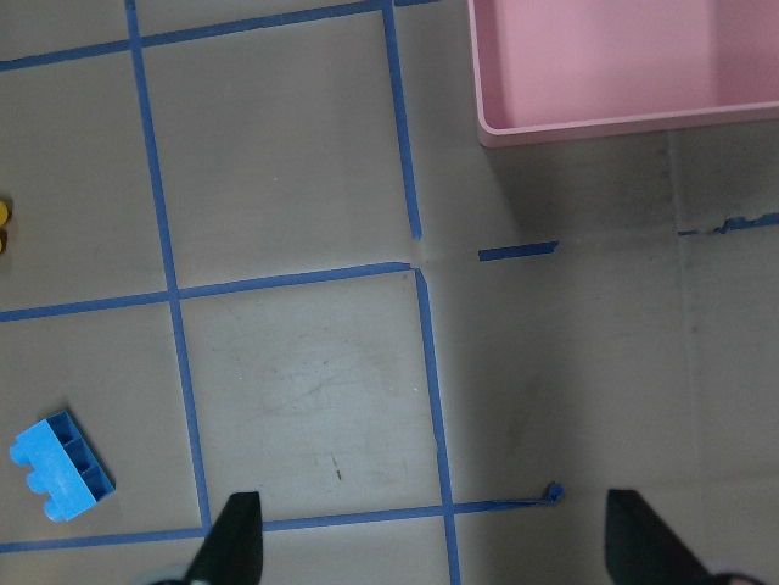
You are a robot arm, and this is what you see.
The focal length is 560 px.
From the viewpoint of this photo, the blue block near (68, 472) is 53cm away.
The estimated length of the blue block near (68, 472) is 9cm.
